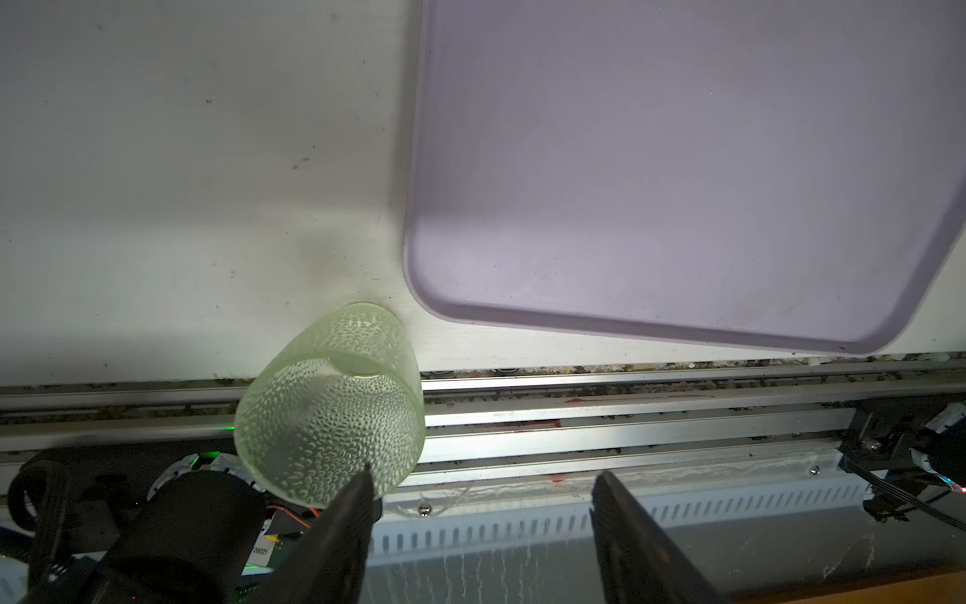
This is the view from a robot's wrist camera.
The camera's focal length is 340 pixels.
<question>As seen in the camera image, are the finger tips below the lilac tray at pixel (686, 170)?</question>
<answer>Yes.</answer>
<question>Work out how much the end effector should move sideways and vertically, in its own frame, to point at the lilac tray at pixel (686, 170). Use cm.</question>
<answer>You'd move 12.5 centimetres to the right and 5.8 centimetres up.</answer>
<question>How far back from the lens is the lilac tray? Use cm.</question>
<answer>I'd estimate 20.4 centimetres.</answer>
